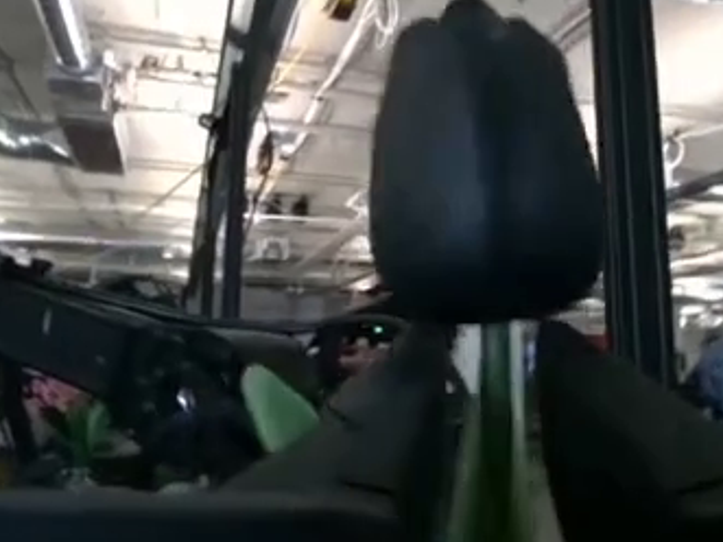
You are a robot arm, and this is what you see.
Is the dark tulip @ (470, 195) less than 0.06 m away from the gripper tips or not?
Yes.
